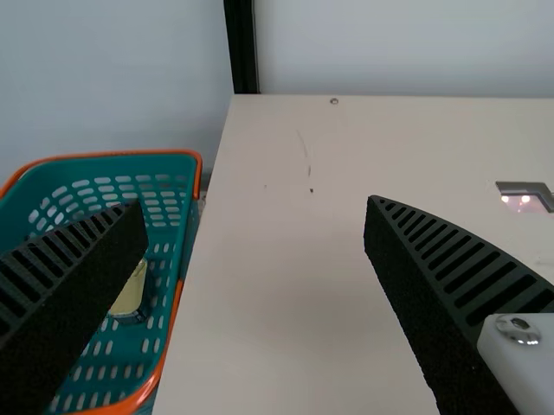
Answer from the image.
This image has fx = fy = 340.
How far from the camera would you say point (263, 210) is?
15.5 in.
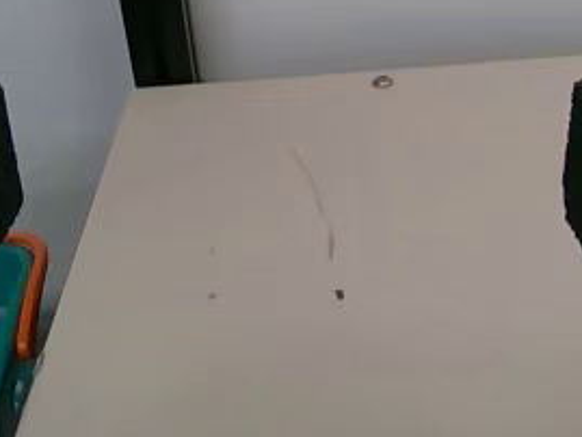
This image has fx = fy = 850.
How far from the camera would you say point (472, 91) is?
20.8 in.
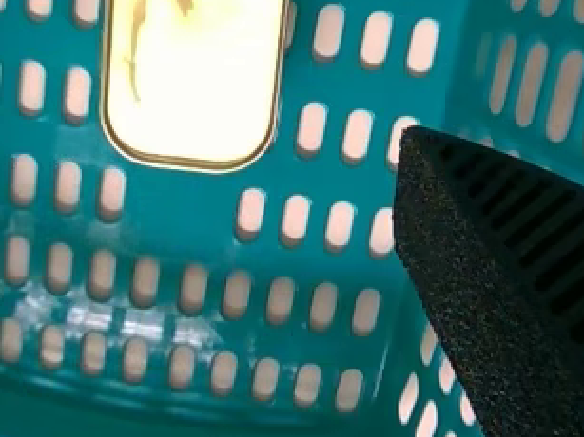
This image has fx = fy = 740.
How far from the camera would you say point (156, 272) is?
12.0 in.
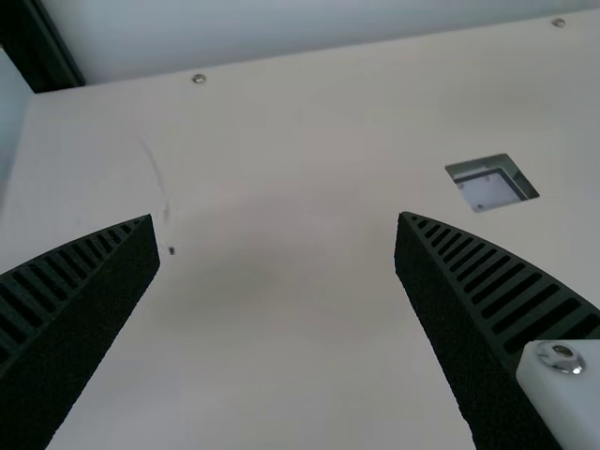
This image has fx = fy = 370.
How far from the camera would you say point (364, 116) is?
13.7 in.
